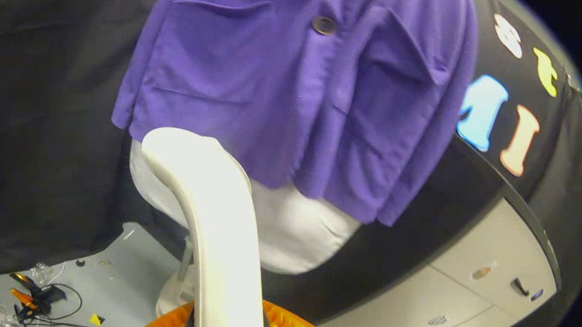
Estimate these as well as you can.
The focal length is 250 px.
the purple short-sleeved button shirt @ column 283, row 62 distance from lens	21.6 cm
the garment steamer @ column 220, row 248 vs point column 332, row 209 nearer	The garment steamer @ column 220, row 248
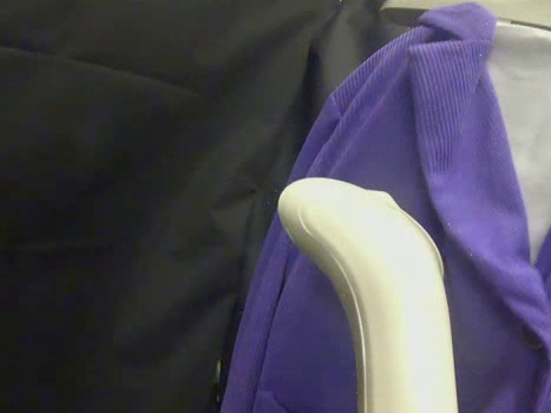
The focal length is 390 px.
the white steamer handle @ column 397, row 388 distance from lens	9.7 cm
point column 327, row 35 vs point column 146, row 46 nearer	Point column 146, row 46
